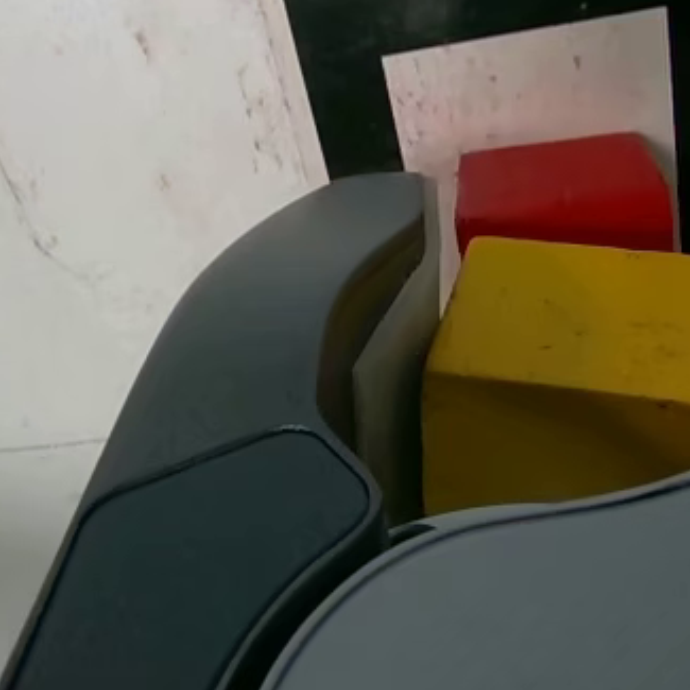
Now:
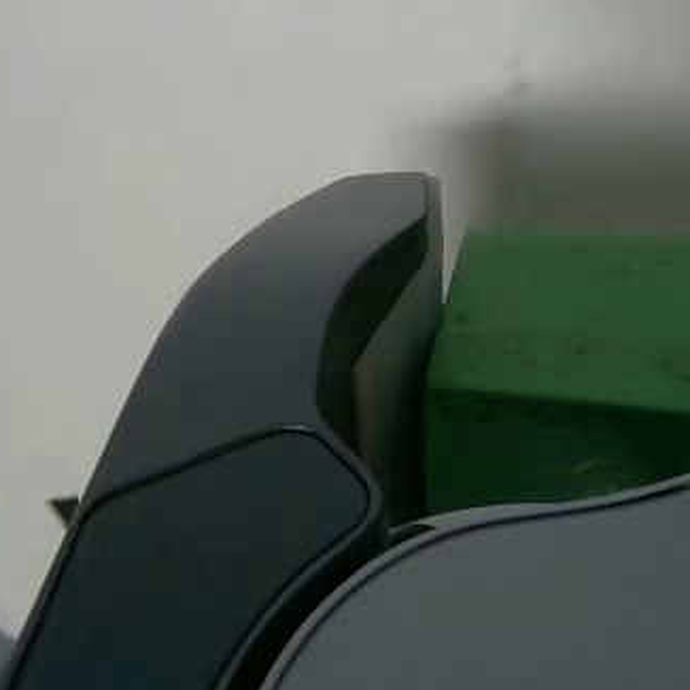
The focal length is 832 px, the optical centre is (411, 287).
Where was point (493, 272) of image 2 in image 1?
moved
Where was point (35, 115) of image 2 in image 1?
out of view
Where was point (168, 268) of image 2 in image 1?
out of view
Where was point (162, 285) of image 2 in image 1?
out of view
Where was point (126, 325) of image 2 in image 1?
out of view
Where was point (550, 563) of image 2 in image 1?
on the gripper
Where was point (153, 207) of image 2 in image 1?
out of view
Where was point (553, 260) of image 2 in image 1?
moved
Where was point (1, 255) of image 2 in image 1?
out of view
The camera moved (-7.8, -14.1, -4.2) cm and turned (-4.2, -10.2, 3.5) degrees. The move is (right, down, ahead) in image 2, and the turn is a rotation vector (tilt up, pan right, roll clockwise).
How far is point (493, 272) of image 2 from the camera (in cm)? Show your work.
In image 1: it moved, so can't triangulate
Depth ≈ 12.4 cm
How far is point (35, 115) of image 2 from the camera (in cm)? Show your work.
In image 1: out of view, so can't triangulate
Depth ≈ 18.7 cm
